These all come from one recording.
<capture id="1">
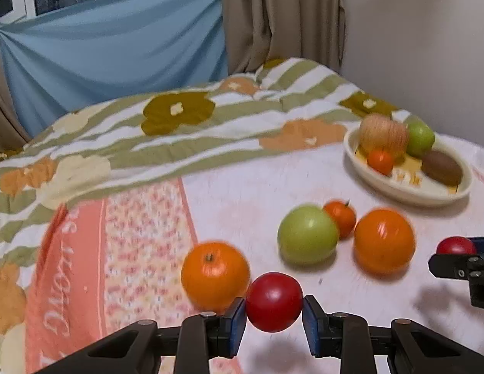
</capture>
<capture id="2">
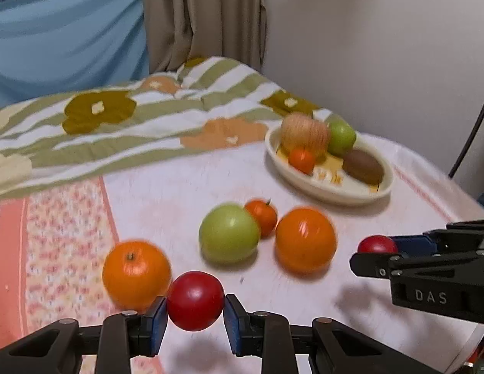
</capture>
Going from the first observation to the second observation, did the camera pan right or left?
right
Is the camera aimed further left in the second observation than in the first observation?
no
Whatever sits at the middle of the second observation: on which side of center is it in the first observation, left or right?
right
